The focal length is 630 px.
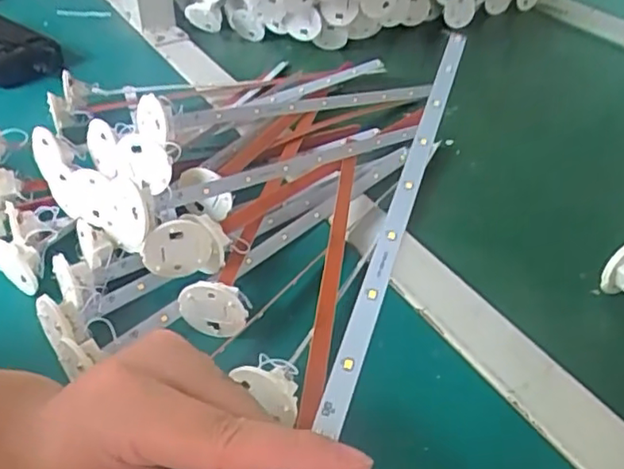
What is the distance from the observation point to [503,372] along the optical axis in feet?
1.111

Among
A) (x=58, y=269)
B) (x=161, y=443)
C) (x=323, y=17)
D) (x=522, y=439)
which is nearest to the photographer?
(x=161, y=443)

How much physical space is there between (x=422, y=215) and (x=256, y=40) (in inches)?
14.96

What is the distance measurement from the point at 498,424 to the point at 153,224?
20.9 cm

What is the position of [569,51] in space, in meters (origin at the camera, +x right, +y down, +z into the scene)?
(0.309, -0.219, 0.756)

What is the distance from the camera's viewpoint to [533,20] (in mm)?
847

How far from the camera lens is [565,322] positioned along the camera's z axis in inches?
15.99

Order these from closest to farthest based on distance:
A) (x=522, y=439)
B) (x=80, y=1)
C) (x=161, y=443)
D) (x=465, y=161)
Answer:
(x=161, y=443) < (x=522, y=439) < (x=465, y=161) < (x=80, y=1)

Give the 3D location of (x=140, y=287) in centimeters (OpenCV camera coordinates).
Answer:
(-10.2, 3.1, 37.5)

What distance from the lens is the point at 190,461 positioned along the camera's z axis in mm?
188

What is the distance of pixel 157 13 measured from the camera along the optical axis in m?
0.694

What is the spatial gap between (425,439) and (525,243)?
19.0 cm

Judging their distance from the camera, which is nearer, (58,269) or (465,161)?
(58,269)

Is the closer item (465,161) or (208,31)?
(465,161)

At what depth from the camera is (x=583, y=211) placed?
0.464m

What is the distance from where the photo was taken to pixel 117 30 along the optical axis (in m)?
0.729

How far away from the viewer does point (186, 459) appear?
7.38 inches

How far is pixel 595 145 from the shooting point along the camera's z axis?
0.533 meters

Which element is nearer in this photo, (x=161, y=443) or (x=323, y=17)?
(x=161, y=443)

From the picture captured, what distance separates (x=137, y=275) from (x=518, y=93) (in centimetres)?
50.7

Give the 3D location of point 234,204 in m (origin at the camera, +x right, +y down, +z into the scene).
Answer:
(-0.052, -0.020, 0.426)

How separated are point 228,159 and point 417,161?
0.211 metres

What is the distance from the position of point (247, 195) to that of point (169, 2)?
0.366 metres
